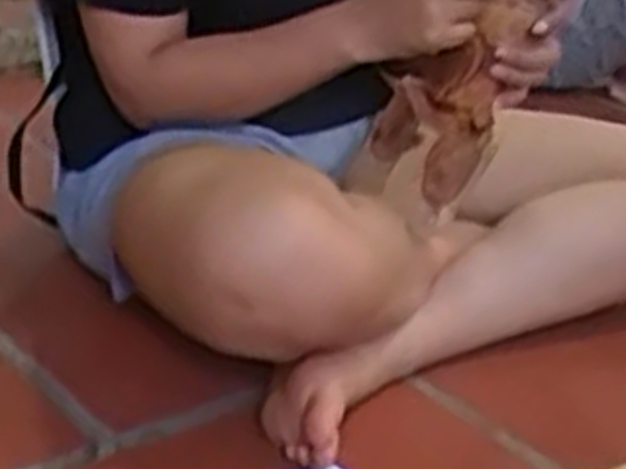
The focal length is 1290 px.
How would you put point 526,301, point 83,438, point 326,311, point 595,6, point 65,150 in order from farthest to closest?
point 595,6 > point 65,150 > point 526,301 > point 83,438 > point 326,311

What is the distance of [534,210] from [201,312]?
1.132ft

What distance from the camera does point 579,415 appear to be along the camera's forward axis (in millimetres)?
1068

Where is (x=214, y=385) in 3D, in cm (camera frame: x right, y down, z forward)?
(-7.6, 11.9, 102.6)

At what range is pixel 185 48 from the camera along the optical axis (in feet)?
3.49

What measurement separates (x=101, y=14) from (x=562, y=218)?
42.6cm

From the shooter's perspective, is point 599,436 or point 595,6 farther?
point 595,6

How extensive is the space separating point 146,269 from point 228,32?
20.4cm

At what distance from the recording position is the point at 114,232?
1084mm

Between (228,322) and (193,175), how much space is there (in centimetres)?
13.7

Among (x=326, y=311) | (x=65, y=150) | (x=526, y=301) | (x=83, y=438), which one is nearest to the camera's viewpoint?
(x=326, y=311)

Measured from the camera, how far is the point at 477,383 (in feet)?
3.54

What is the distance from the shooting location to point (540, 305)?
1.10 m

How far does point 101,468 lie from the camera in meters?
0.94

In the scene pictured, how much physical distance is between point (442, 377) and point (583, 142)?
27.6cm

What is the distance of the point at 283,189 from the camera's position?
89.0cm

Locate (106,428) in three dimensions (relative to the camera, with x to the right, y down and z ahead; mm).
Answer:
(-152, 144, 978)

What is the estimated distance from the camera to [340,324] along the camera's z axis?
0.83 m

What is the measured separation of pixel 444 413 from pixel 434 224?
16.5cm

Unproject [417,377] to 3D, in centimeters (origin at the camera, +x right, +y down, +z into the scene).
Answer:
(8.7, 12.0, 107.8)

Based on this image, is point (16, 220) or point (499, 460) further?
point (16, 220)

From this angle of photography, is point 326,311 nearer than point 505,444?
Yes

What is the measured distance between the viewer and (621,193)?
112.9 cm
